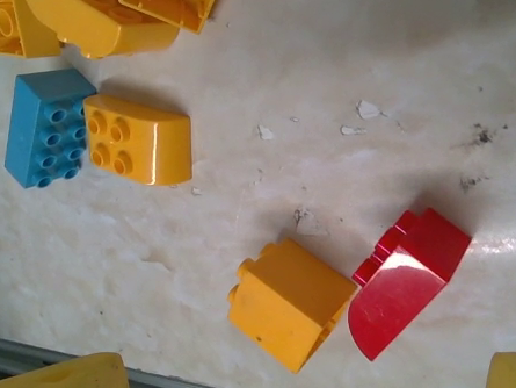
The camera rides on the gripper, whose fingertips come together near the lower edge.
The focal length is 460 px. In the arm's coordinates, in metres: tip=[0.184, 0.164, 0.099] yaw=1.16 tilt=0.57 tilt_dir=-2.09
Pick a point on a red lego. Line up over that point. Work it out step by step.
Red lego: at (413, 261)
Where the gripper would land: (410, 253)
Offset right in the image ≈ 0.001 m
Offset up in the image ≈ -0.003 m
Image right, in the arm's axes = (cos(yaw), sin(yaw)) = (cos(1.16), sin(1.16)) = (0.399, 0.917)
Image up, in the arm's axes = (-sin(yaw), cos(yaw)) = (-0.917, 0.399)
Move = offset right × image right + offset up × image up = 0.001 × (0.399, 0.917) + (-0.003) × (-0.917, 0.399) = (0.003, 0.000) m
New position = tip + move = (0.184, 0.164) + (0.003, 0.000) = (0.187, 0.164) m
Distance to move = √(0.003² + 0.000²) = 0.003 m
Lined up to begin with (within 0.02 m)? 0.003 < 0.02, so yes
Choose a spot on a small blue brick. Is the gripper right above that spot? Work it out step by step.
Small blue brick: at (46, 134)
Where the gripper would land: (410, 253)
Offset right in the image ≈ -0.191 m
Offset up in the image ≈ 0.013 m
Image right, in the arm's axes = (cos(yaw), sin(yaw)) = (cos(1.16), sin(1.16)) = (0.399, 0.917)
Image up, in the arm's axes = (-sin(yaw), cos(yaw)) = (-0.917, 0.399)
Move = offset right × image right + offset up × image up = -0.191 × (0.399, 0.917) + 0.013 × (-0.917, 0.399) = (-0.088, -0.170) m
New position = tip + move = (0.184, 0.164) + (-0.088, -0.170) = (0.096, -0.006) m
Distance to move = √((-0.088)² + (-0.170)²) = 0.191 m
Lined up (within 0.02 m)? 0.191 ≥ 0.02, so no
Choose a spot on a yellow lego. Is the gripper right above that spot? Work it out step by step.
Yellow lego: at (289, 299)
Where the gripper would land: (410, 253)
Offset right in the image ≈ -0.046 m
Offset up in the image ≈ -0.033 m
Image right, in the arm's axes = (cos(yaw), sin(yaw)) = (cos(1.16), sin(1.16)) = (0.399, 0.917)
Image up, in the arm's axes = (-sin(yaw), cos(yaw)) = (-0.917, 0.399)
Move = offset right × image right + offset up × image up = -0.046 × (0.399, 0.917) + (-0.033) × (-0.917, 0.399) = (0.012, -0.055) m
New position = tip + move = (0.184, 0.164) + (0.012, -0.055) = (0.196, 0.109) m
Distance to move = √(0.012² + (-0.055)²) = 0.056 m
Lined up (within 0.02 m)? 0.056 ≥ 0.02, so no
